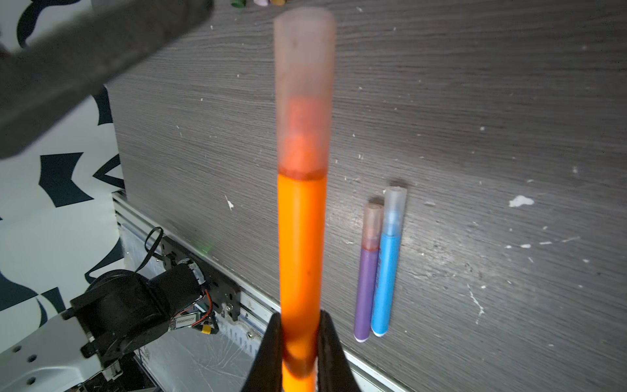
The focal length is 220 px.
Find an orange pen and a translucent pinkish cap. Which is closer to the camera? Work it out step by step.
Orange pen: pixel (301, 124), depth ~ 5.6 cm
Translucent pinkish cap: pixel (373, 210), depth ~ 18.1 cm
Comparison: 5.6 < 18.1
Closer: orange pen
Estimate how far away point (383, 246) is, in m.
0.181
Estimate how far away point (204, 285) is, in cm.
35.7
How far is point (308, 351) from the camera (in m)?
0.079
